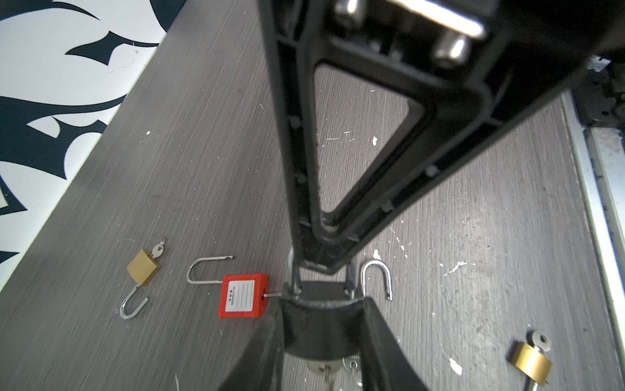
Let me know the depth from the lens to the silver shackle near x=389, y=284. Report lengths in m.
0.22 m
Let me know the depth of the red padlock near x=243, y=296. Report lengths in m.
0.23 m
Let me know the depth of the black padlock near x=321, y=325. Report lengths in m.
0.08 m
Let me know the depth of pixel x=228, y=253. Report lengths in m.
0.27 m
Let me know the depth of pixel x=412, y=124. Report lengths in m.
0.07 m
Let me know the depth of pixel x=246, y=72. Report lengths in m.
0.40 m
